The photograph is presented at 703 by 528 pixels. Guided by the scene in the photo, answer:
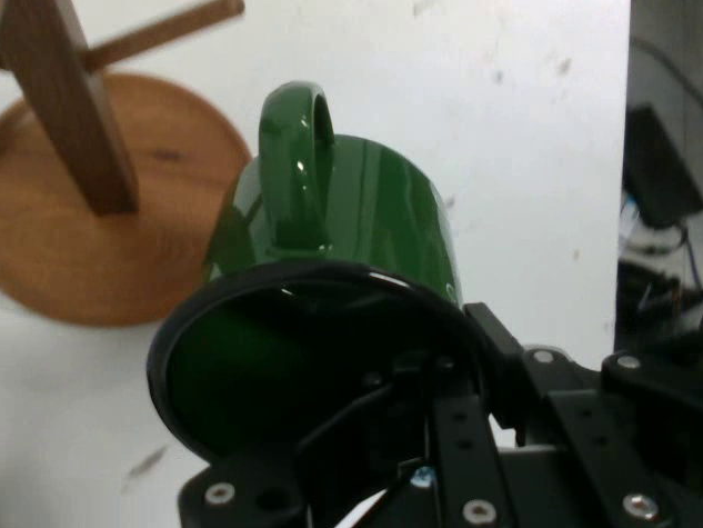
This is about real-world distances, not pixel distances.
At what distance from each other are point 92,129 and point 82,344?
0.425ft

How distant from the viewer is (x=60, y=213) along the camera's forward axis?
35.1 cm

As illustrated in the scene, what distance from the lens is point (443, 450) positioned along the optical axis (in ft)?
0.358

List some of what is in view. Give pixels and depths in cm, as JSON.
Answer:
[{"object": "green mug", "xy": [363, 220], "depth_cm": 16.5}, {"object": "mug tree", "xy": [62, 108], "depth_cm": 24.4}]

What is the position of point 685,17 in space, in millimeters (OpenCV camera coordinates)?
(683, -505, 1384)

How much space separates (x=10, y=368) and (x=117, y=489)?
81 mm

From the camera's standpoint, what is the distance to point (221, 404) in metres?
0.193

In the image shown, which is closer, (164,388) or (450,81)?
(164,388)

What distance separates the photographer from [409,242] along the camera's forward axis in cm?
16.7

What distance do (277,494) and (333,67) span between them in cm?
35.5

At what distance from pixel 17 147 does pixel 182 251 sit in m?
0.102

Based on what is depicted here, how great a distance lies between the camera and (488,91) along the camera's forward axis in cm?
44.0

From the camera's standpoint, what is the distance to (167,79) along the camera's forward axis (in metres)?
0.401

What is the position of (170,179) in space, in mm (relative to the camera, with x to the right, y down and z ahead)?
(-99, -46, 367)

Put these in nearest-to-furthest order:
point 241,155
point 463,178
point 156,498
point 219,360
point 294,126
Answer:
point 294,126, point 219,360, point 156,498, point 241,155, point 463,178

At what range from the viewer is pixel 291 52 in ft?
1.397

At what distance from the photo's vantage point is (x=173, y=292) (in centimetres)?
34.8

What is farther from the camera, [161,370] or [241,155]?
[241,155]
